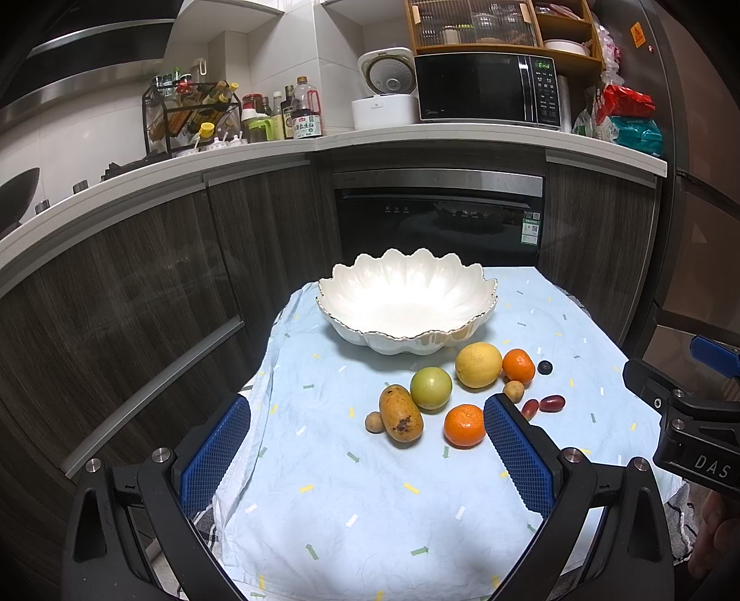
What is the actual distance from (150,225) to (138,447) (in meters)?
0.442

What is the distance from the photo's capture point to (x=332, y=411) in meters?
0.312

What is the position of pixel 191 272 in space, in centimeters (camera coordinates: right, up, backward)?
(-35.6, 8.4, -49.5)

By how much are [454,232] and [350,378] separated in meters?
0.508

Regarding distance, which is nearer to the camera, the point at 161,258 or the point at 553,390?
the point at 553,390

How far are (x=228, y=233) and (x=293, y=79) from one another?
2.282 ft

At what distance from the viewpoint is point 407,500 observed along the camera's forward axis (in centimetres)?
21.1

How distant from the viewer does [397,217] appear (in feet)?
2.445

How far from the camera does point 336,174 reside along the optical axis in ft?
2.474

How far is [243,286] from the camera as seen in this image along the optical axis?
0.630 m

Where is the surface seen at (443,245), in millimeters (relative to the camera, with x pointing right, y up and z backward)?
(204, 185, -726)

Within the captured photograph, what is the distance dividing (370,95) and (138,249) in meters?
1.107

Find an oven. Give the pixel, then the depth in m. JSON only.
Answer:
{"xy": [437, 217], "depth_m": 0.693}

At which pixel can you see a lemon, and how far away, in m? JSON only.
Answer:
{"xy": [477, 364], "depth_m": 0.301}

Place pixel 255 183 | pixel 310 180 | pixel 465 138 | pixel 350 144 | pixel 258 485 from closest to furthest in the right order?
pixel 258 485, pixel 465 138, pixel 255 183, pixel 350 144, pixel 310 180

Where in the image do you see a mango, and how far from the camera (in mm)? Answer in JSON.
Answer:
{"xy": [400, 413], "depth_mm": 255}

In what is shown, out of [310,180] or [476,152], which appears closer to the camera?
[476,152]

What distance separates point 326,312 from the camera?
38.2 cm

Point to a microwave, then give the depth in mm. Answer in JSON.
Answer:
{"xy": [486, 88], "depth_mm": 567}

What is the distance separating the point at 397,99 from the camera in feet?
2.464

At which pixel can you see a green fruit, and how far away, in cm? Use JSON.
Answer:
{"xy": [430, 387], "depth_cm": 28.7}

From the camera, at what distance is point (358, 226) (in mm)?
817

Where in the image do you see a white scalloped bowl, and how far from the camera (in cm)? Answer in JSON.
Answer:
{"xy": [407, 303], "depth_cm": 50.2}
